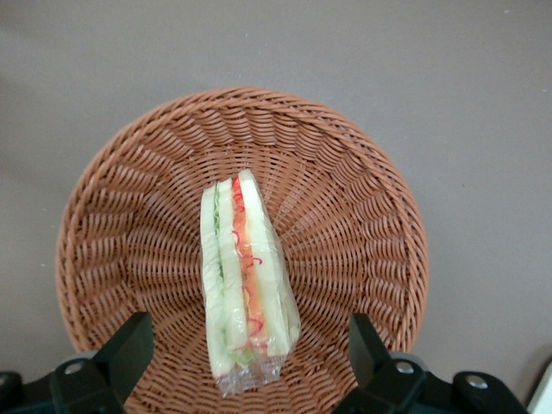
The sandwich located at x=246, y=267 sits 8.3 inches from the camera.
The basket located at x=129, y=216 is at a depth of 11.7 inches.
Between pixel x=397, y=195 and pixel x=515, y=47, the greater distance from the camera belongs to pixel x=515, y=47.
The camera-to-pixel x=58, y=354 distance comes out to 12.7 inches.
